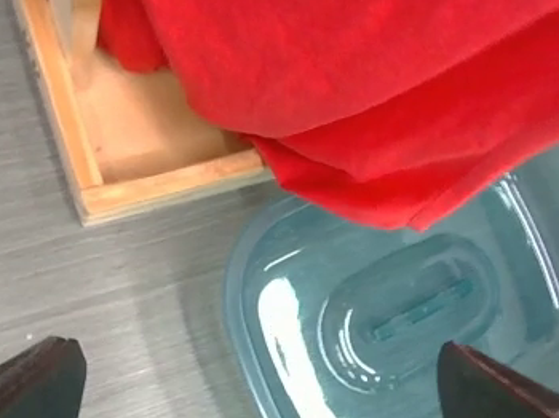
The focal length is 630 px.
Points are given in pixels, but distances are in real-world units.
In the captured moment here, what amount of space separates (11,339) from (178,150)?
179 mm

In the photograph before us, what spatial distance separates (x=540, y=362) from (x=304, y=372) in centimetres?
23.1

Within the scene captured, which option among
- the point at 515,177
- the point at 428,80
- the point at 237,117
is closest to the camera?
the point at 428,80

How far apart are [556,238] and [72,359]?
1.733 feet

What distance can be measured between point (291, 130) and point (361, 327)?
21.0cm

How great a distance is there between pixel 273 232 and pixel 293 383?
118 millimetres

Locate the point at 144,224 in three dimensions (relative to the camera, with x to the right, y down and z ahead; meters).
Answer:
(-0.099, 0.012, 0.462)

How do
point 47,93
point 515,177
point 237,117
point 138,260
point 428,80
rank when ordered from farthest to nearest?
point 515,177, point 138,260, point 47,93, point 237,117, point 428,80

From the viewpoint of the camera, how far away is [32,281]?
0.43 meters

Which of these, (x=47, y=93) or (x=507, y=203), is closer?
(x=47, y=93)

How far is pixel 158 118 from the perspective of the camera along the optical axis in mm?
478

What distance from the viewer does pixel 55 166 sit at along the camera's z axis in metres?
0.45

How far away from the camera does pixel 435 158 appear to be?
314 mm

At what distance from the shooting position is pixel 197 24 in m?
0.35

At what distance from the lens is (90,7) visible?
1.179ft

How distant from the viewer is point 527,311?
1.850ft

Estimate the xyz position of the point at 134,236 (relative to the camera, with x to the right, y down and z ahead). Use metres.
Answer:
(-0.106, 0.021, 0.457)

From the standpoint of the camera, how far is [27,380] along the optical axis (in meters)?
0.11

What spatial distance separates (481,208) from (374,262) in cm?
12.4

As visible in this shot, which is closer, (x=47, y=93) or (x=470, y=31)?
(x=470, y=31)

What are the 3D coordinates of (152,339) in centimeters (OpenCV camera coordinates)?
(-9.2, 9.4, 44.5)

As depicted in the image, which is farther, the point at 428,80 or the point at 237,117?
the point at 237,117

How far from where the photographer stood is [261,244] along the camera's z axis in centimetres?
47.8
